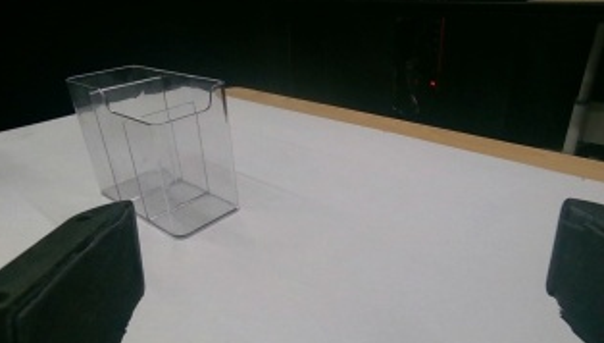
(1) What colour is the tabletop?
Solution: The tabletop is white.
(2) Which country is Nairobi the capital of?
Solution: Nairobi is the capital of Kenya.
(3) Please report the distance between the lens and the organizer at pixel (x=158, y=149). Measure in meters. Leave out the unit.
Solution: 0.268
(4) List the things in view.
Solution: In view are a clear plastic container, a white table surface with a light brown edge, two dark gripper fingers and a small red light in the dark background.
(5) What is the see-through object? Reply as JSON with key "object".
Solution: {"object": "clear plastic container"}
